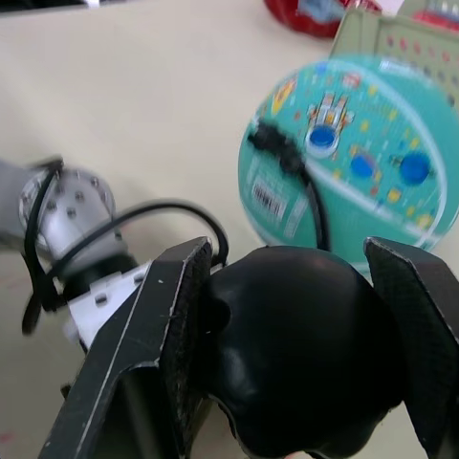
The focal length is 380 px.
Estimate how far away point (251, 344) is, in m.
0.071
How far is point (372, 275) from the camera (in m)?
0.094
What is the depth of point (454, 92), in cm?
48.2
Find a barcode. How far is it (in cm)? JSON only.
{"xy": [265, 196], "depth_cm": 27.2}
